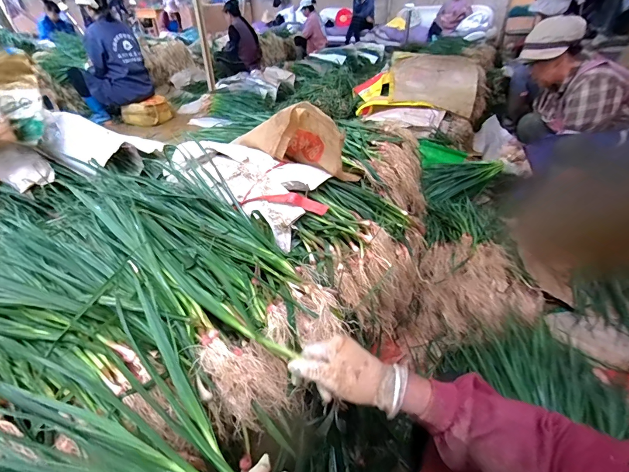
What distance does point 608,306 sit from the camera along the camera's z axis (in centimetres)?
120.1

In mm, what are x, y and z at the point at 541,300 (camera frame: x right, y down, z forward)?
(687, 194, 1014)

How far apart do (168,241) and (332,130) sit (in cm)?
37.7

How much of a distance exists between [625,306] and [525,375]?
29.38 inches

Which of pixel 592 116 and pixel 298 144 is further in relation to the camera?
pixel 592 116

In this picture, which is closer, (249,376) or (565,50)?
(249,376)

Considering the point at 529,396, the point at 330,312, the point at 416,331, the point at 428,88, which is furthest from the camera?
the point at 428,88

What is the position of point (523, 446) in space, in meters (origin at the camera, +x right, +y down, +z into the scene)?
(0.218, 0.218, 0.348)

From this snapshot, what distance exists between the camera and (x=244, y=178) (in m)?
0.738

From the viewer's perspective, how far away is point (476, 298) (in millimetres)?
1012

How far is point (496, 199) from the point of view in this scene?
6.247ft

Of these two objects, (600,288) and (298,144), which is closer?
(298,144)

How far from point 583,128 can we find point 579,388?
42.52 inches

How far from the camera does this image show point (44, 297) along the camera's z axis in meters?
0.493

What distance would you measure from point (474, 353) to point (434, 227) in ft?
1.564

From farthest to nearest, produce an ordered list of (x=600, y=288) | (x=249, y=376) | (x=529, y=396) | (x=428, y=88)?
(x=428, y=88), (x=600, y=288), (x=529, y=396), (x=249, y=376)

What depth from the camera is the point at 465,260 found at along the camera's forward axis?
40.51 inches

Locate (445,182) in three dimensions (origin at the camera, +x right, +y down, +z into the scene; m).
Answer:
(0.671, -0.272, 1.720)

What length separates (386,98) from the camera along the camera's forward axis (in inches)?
83.44

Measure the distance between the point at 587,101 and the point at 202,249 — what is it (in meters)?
1.611

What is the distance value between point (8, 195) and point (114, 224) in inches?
54.02

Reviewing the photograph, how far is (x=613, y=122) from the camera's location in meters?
1.358

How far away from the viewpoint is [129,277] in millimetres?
541
